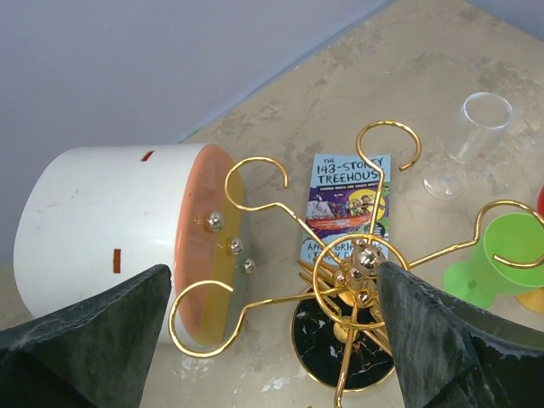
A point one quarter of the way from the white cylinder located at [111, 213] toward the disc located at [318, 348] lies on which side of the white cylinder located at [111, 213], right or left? Right
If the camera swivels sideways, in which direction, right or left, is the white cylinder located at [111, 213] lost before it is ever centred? Right
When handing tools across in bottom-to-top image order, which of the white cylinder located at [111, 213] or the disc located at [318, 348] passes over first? The disc
